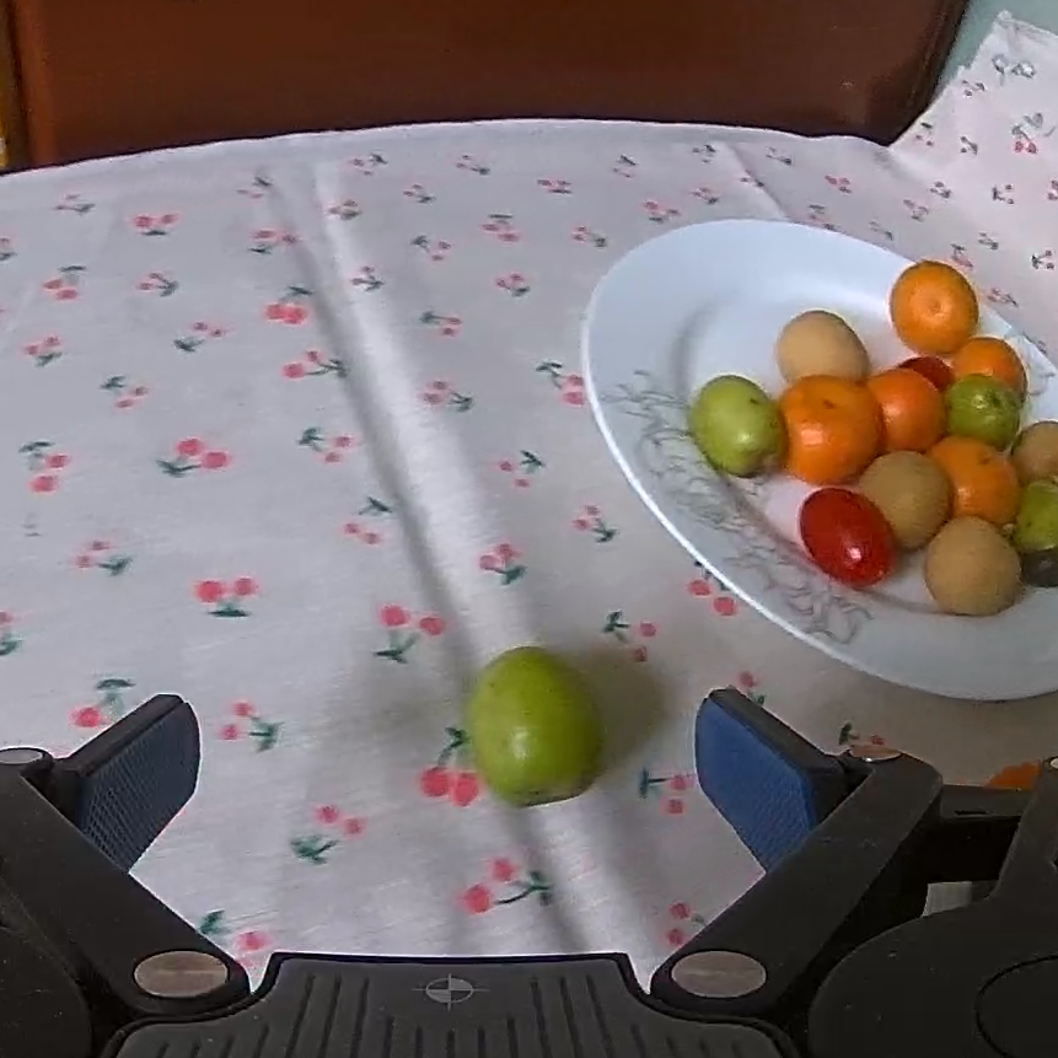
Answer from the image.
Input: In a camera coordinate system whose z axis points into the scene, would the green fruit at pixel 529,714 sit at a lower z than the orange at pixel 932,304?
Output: Yes.
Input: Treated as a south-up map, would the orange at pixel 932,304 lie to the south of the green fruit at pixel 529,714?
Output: Yes.
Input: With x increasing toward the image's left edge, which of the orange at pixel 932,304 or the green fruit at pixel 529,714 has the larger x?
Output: The green fruit.
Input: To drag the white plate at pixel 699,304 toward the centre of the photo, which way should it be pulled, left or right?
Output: Left.
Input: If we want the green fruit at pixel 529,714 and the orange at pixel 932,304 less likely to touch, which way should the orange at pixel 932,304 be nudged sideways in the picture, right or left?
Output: Right.
